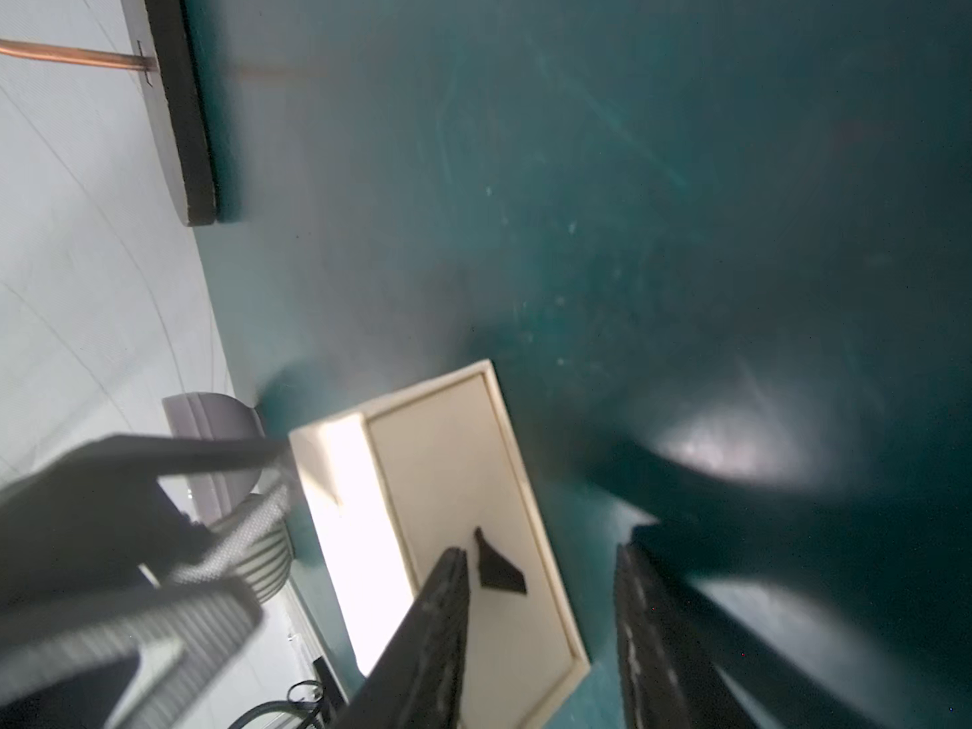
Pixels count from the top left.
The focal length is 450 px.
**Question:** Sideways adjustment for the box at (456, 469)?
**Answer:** Left: 1.7 cm.

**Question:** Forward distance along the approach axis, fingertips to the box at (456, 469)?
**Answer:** 1.7 cm.

